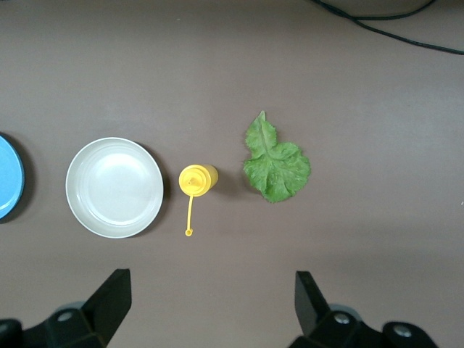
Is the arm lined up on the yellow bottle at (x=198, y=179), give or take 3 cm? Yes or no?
no
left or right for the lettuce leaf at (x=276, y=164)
right
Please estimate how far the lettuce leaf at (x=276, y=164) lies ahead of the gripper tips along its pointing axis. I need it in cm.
37.5 cm
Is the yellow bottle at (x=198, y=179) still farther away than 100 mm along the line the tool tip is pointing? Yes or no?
yes
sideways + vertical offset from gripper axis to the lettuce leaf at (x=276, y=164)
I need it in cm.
right by 9.5 cm / up by 3.8 cm
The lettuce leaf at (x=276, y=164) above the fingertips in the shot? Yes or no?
yes
